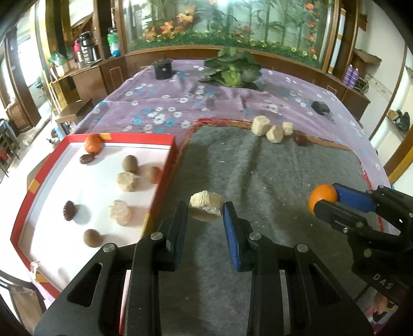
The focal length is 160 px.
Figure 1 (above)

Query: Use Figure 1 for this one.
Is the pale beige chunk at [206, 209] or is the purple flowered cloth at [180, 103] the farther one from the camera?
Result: That would be the purple flowered cloth.
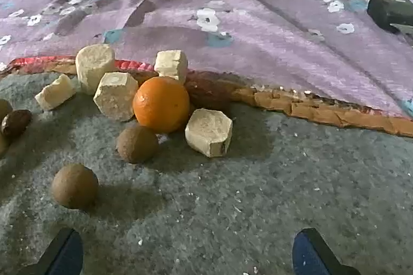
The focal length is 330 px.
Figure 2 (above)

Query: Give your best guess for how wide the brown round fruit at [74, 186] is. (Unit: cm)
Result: Just about 2.5 cm.
